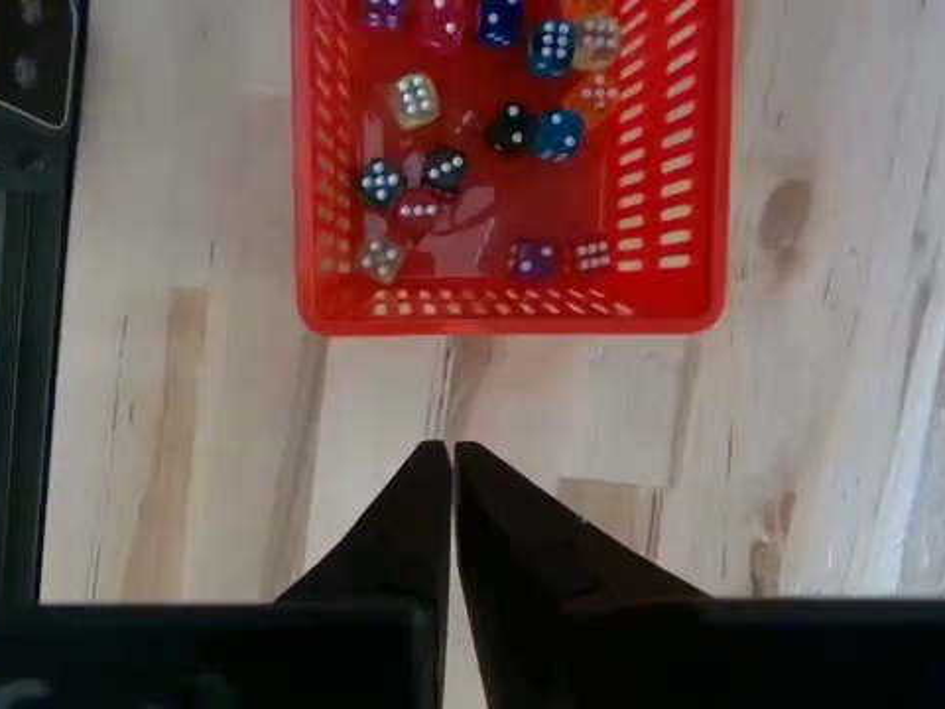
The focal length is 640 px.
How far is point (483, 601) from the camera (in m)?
0.081
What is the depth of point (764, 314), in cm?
22.9
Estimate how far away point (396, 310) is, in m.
0.186
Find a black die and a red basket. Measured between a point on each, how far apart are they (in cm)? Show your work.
Black die: pixel (447, 160), depth ≈ 20.7 cm
Red basket: pixel (644, 188), depth ≈ 19.9 cm
Offset in the image plane ≈ 6.2 cm
Depth offset = 20.7 - 19.9 = 0.8 cm
Total distance = √(offset in the image plane² + depth offset²) = √(6.2² + 0.8²) = 6.3 cm
